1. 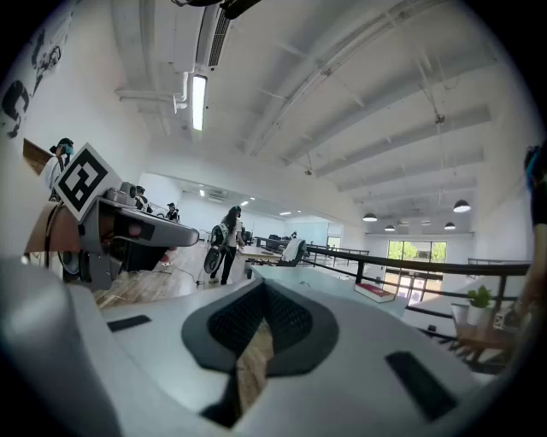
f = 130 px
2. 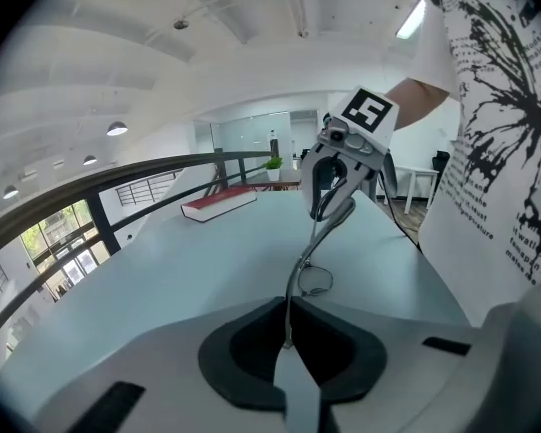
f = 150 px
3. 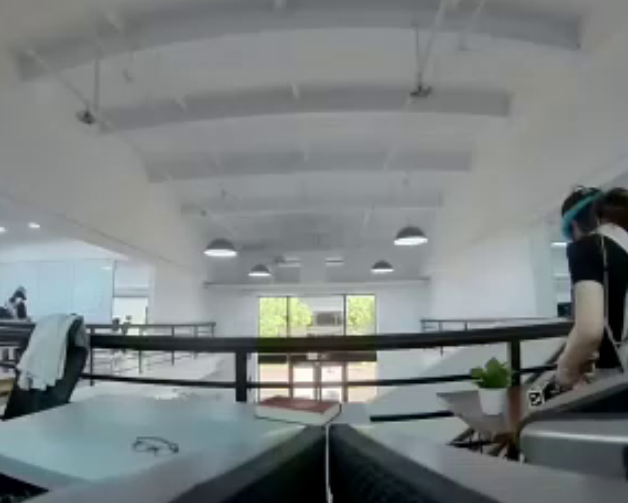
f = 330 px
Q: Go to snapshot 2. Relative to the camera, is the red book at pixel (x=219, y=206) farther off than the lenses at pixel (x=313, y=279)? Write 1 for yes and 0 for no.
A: 1
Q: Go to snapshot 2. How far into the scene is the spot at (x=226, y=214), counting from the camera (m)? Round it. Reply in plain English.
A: From the lens, the spot at (x=226, y=214) is about 0.6 meters away.
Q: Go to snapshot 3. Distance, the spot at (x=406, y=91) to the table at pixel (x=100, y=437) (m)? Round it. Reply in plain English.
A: Going straight from the spot at (x=406, y=91) to the table at pixel (x=100, y=437) covers 4.7 meters.
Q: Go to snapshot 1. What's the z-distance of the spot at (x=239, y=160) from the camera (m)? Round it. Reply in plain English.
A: Relative to the camera, the spot at (x=239, y=160) sits at a depth of 3.7 meters.
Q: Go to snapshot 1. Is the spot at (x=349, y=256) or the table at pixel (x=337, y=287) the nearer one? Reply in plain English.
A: Of the spot at (x=349, y=256) and the table at pixel (x=337, y=287), the lower depth value goes to the table at pixel (x=337, y=287).
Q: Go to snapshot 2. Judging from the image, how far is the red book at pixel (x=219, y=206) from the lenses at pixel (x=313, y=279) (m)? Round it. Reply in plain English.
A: In the real scene, the red book at pixel (x=219, y=206) and the lenses at pixel (x=313, y=279) are separated by 0.4 meters, point to point.
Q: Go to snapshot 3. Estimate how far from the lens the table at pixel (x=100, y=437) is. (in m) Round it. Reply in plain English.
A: The table at pixel (x=100, y=437) appears at a camera distance of 0.8 meters.
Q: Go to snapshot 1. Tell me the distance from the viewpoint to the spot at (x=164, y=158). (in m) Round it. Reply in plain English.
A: Looking through the camera, the spot at (x=164, y=158) is about 2.8 meters away.
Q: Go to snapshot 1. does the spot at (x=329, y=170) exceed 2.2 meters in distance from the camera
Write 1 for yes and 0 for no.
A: 1
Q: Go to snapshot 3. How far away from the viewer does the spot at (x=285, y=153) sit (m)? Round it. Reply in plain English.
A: Looking through the camera, the spot at (x=285, y=153) is about 5.6 meters away.
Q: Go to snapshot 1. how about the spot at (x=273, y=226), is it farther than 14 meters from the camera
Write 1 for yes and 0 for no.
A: 0
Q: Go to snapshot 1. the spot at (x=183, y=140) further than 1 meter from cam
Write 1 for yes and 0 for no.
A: 1
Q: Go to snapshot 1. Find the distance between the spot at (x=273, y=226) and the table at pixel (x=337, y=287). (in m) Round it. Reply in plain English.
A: Going straight from the spot at (x=273, y=226) to the table at pixel (x=337, y=287) covers 5.2 meters.
